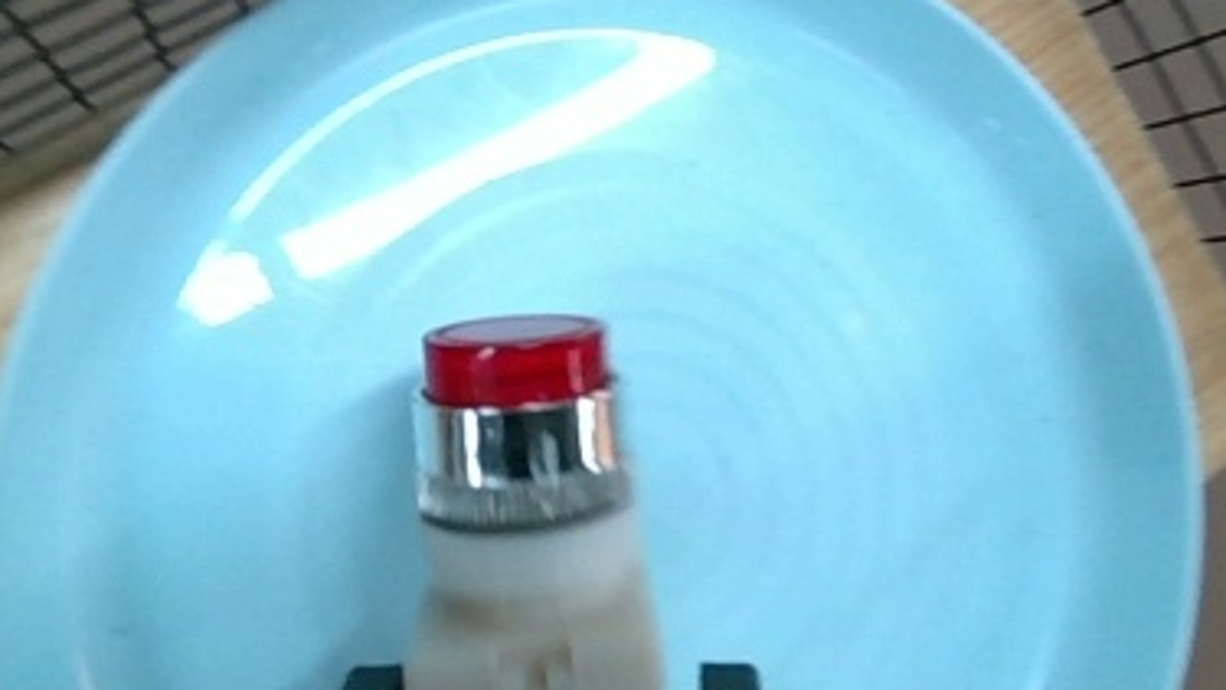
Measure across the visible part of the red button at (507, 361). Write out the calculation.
True size ≈ 2.1 cm
Edge pixels: (426, 361), (606, 361)
Size in the image = 606 - 426 = 180 px
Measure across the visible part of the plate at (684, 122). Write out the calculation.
True size ≈ 18.8 cm
Edge pixels: (23, 308), (1193, 589)
Size in the image = sqrt((1193 - 23)^2 + (589 - 308)^2) = 1203 px
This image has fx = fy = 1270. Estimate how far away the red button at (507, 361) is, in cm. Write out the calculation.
Depth = focal length * true size / size in the image = 1270 * 2.1 / 180 = 14.8 cm
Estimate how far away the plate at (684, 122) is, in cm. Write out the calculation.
Depth = focal length * true size / size in the image = 1270 * 18.8 / 1203 = 19.8 cm
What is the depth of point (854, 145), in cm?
21.3
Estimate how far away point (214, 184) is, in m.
0.185
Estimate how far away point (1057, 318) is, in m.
0.219
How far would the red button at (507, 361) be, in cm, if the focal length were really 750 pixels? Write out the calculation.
Depth = focal length * true size / size in the image = 750 * 2.1 / 180 = 8.8 cm
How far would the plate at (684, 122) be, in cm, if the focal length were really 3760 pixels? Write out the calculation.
Depth = focal length * true size / size in the image = 3760 * 18.8 / 1203 = 58.8 cm
